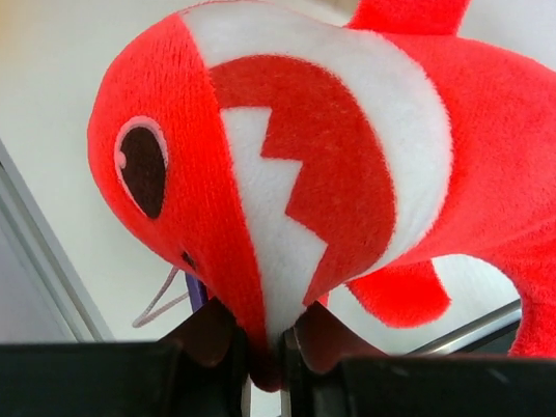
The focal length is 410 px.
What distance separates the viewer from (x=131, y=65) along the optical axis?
0.09 m

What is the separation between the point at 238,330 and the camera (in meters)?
0.09

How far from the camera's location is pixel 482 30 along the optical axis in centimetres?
32.3

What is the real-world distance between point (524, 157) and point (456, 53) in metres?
0.03

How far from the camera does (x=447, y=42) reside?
0.11 meters

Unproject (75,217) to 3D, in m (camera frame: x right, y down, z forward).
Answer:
(-0.184, 0.008, 0.360)

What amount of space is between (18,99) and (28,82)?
18 millimetres

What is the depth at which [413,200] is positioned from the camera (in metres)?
0.10

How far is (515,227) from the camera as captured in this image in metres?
0.11

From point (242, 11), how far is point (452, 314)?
1.032 ft

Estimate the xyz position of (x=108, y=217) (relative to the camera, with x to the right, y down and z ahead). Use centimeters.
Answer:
(-15.2, 0.8, 35.6)

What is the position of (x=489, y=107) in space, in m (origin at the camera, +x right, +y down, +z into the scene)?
(0.053, -0.026, 0.105)

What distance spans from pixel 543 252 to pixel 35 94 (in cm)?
39.6

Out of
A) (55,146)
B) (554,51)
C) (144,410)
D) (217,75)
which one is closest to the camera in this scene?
(144,410)

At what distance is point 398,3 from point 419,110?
0.04 m

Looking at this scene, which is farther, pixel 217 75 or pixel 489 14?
pixel 489 14

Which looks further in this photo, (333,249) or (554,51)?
(554,51)

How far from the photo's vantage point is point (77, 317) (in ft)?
1.27

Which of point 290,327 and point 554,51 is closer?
point 290,327

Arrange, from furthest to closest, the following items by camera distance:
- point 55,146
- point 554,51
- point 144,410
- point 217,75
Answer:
point 55,146
point 554,51
point 217,75
point 144,410

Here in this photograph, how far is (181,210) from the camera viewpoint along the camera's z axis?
0.09m

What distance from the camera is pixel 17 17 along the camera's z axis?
13.97 inches
